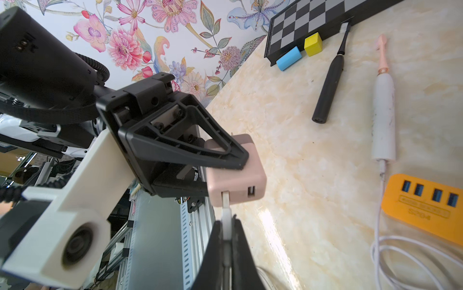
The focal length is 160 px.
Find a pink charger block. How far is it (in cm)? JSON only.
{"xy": [245, 182], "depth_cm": 9.9}
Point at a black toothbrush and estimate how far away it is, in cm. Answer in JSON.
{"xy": [333, 76], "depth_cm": 30.6}
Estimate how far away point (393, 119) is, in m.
0.224
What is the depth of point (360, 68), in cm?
29.5
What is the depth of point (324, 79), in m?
0.337
